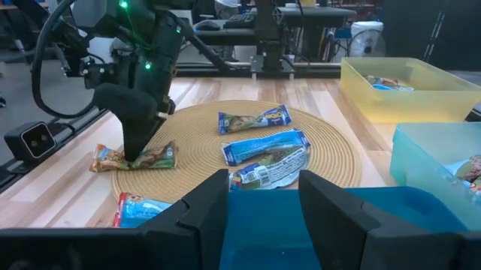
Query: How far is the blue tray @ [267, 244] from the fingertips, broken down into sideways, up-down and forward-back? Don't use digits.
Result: right: one centimetre, then down: thirteen centimetres, then forward: nine centimetres
